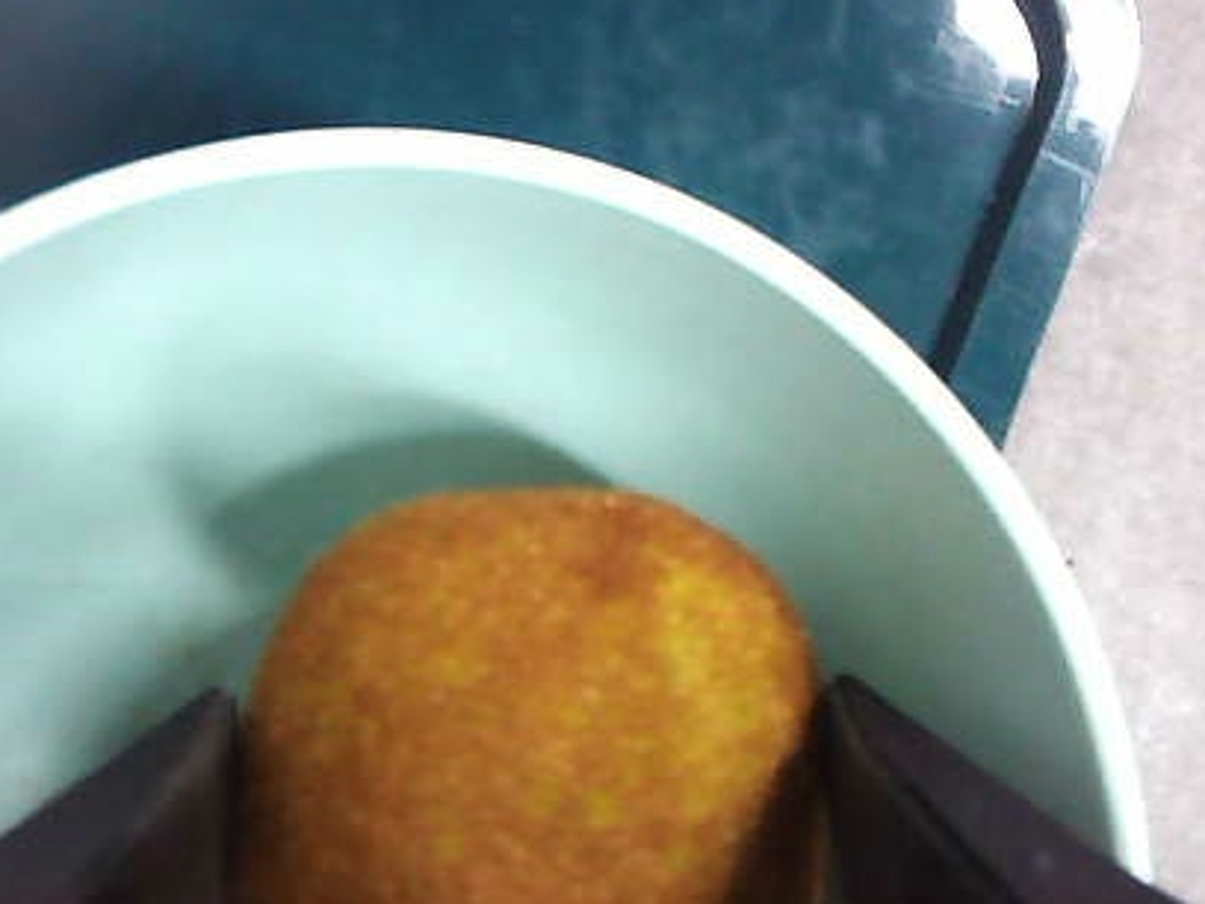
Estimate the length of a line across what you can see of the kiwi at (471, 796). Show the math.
True span ≈ 4.8 cm
Opposite edges: (240, 796), (816, 796)
Span in the image = 816 - 240 = 576 px
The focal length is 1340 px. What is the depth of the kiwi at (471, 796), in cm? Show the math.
Depth = focal length · true span / span in the image = 1340 · 4.8 / 576 = 11.2 cm
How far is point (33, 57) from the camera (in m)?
0.162
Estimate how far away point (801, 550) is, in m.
0.132
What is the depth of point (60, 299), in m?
0.111
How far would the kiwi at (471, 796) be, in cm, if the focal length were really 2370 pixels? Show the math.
Depth = focal length · true span / span in the image = 2370 · 4.8 / 576 = 19.8 cm
